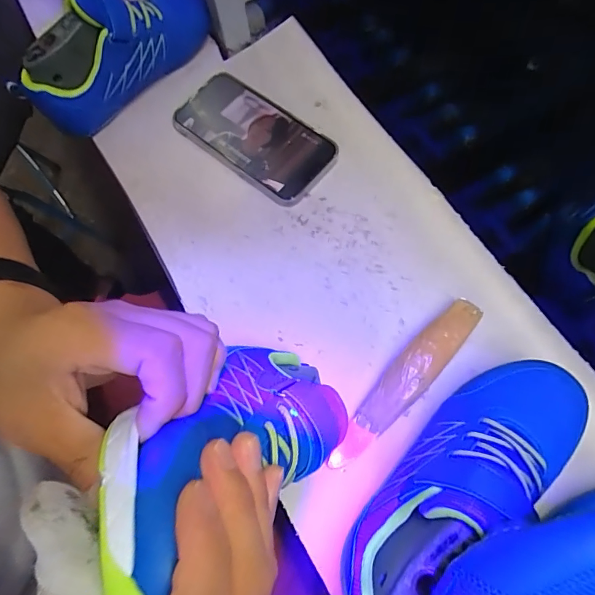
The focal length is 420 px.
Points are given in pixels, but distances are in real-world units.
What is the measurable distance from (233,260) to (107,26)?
0.24m

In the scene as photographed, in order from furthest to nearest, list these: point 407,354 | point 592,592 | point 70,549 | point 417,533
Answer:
point 407,354, point 417,533, point 592,592, point 70,549

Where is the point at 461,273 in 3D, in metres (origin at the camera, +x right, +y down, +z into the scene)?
(0.142, -0.020, 0.365)

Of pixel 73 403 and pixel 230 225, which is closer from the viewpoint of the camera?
pixel 73 403

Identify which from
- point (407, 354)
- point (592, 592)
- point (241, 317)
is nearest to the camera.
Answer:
point (592, 592)

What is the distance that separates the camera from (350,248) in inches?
14.98

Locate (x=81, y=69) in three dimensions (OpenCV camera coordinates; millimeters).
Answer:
(-199, -210, 390)

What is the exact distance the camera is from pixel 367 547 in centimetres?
26.0

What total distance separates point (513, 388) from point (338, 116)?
300 mm

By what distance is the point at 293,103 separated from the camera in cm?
43.8

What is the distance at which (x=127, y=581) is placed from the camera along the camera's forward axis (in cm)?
14.2

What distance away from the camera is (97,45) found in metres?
0.39

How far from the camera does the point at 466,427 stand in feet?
0.93

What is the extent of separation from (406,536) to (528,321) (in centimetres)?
20.1

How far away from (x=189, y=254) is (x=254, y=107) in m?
0.17

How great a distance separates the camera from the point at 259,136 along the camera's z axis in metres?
0.41

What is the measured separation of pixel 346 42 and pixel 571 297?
0.41 meters

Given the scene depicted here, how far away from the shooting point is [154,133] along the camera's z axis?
432 mm

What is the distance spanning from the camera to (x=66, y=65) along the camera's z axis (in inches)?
15.11

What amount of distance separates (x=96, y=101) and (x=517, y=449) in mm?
456

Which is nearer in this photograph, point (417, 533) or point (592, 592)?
point (592, 592)

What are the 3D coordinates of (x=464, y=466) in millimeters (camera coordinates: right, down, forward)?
(99, 101, 252)

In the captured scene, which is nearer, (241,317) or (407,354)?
(407,354)
